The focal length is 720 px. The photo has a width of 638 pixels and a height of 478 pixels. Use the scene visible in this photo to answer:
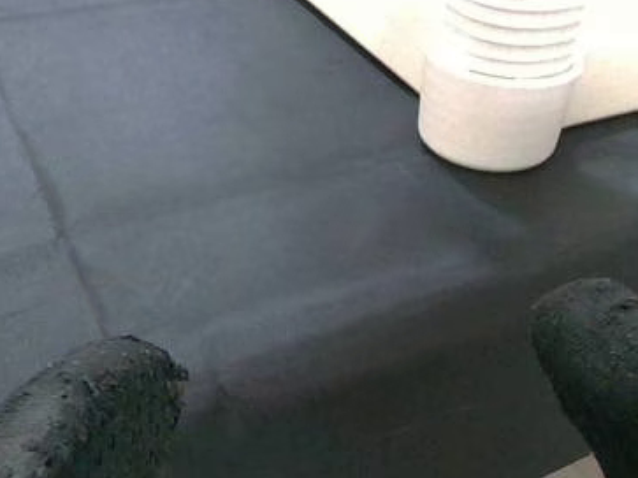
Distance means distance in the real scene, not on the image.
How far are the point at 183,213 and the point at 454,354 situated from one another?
0.101 meters

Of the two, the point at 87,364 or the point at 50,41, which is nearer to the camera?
the point at 87,364

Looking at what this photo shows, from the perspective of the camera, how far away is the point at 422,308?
0.219 metres

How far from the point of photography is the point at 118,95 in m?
0.308

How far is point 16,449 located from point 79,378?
0.047 feet

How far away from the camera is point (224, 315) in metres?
0.207

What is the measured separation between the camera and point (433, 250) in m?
0.233

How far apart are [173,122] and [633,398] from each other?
0.792 ft

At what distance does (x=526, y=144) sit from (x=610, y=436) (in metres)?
0.186

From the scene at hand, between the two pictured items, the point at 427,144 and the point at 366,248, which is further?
the point at 427,144

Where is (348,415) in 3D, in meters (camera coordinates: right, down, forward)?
(0.009, 0.053, 0.212)

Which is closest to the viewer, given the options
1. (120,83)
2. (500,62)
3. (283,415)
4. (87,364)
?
(87,364)

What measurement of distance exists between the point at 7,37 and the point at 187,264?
196 millimetres

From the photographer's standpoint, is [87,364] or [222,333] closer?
[87,364]

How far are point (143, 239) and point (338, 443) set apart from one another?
0.090 meters

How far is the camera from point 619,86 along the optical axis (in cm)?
28.1

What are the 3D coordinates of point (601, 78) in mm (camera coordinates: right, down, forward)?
(108, -61, 274)

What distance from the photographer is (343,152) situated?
10.82 inches

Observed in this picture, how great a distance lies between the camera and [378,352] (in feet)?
0.696

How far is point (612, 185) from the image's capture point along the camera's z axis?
10.38 inches

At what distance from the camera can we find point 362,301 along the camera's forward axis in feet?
0.712

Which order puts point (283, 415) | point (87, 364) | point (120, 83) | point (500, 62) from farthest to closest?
point (120, 83) → point (500, 62) → point (283, 415) → point (87, 364)

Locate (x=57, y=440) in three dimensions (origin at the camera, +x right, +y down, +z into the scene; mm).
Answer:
(-25, 20, 69)
